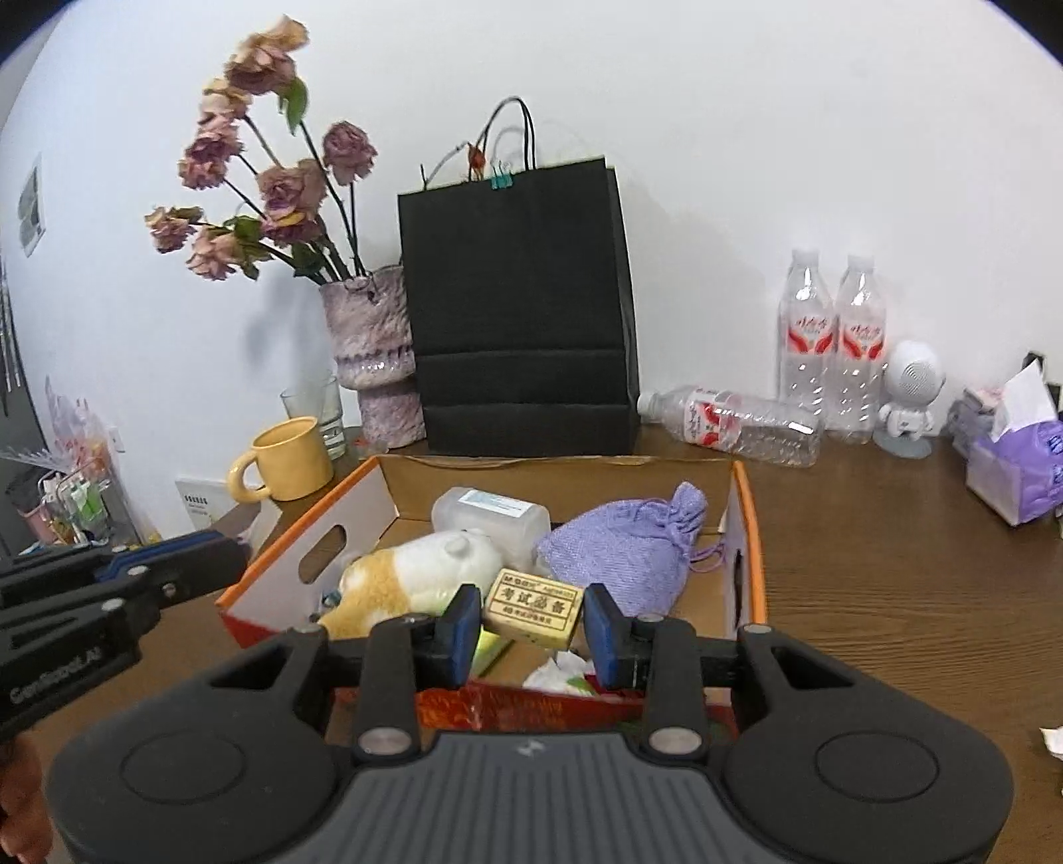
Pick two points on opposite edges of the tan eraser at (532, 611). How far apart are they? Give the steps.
Physical size ≈ 1.8 cm
Endpoints: (525, 642), (541, 577)
Apparent size = sqrt((541 - 525)^2 + (642 - 577)^2) = 67 px
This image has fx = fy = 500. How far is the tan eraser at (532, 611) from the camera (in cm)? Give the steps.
Distance = focal length * physical size / apparent size = 500 * 1.8 / 67 = 13.4 cm
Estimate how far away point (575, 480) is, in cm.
40.9
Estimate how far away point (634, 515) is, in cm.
33.4
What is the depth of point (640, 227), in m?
0.527
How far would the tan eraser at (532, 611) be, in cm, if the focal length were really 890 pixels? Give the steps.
Distance = focal length * physical size / apparent size = 890 * 1.8 / 67 = 23.9 cm
